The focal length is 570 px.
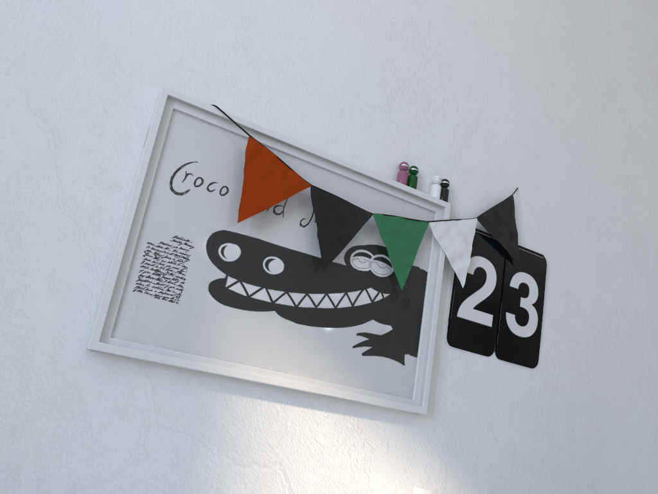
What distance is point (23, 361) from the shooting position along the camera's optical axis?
90cm

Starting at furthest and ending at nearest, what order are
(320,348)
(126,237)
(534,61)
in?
1. (534,61)
2. (320,348)
3. (126,237)

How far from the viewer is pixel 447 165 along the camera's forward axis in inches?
55.9

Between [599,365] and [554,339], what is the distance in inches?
7.5

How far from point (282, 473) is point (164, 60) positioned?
0.82 m

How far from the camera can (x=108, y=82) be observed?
40.9 inches

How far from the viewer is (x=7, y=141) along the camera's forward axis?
3.08 ft

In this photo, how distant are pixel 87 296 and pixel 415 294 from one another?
2.22 feet

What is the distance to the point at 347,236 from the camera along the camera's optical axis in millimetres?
1188

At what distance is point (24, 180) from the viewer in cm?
94

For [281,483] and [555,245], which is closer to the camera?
[281,483]

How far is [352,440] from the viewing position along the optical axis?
1.16m

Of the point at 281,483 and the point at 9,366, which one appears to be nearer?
the point at 9,366

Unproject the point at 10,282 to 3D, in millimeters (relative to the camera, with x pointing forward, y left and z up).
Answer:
(909, 508, -49)

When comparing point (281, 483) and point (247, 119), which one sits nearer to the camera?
point (281, 483)

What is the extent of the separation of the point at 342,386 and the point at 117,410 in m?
0.43

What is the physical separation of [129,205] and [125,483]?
18.3 inches

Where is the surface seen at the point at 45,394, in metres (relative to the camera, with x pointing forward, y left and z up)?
(0.91, 0.45, -0.23)

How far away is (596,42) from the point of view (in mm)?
1833

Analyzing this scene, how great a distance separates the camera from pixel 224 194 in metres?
1.09

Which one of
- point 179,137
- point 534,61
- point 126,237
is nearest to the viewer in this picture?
point 126,237

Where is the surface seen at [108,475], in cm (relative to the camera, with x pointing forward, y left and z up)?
(93, 36, -37)

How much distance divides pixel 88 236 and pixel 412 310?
26.8 inches
